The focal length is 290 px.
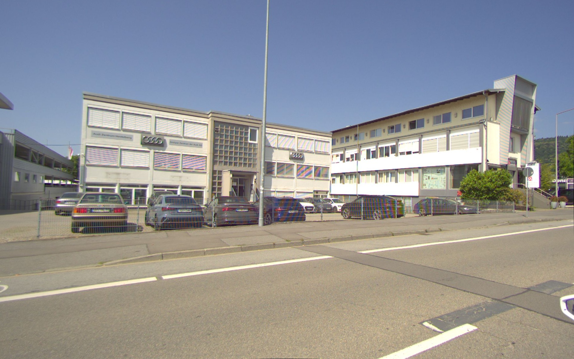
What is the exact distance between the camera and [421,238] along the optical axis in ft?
32.5

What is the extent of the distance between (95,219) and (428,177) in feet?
112

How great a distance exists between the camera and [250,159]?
30128 millimetres

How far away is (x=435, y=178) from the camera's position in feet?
112

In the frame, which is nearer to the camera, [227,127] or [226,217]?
[226,217]

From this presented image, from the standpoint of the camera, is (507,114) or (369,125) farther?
(369,125)

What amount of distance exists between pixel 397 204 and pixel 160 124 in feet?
69.5

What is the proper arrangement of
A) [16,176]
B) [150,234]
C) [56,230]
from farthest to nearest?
[16,176] > [56,230] > [150,234]

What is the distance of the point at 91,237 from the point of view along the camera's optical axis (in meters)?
8.41

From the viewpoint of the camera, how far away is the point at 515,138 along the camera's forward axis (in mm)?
33338

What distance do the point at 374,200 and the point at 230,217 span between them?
7.53 metres

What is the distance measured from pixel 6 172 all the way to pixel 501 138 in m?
54.3

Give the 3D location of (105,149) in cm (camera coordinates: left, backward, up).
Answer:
(1529, -2448, 259)

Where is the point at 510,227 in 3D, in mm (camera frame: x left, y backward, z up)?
(-9840, -13080, -1963)

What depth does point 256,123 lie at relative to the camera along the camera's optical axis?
30.2 meters

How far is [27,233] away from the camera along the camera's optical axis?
9.24 meters

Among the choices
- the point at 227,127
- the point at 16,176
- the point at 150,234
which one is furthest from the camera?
the point at 16,176

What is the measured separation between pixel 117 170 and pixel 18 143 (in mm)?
27096

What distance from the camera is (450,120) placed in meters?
33.8

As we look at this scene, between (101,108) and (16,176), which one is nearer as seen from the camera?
(101,108)

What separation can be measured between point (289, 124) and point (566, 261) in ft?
94.8

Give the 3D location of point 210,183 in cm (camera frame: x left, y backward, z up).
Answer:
(749, -2789, -17)

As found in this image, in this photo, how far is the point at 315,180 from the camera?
116 feet
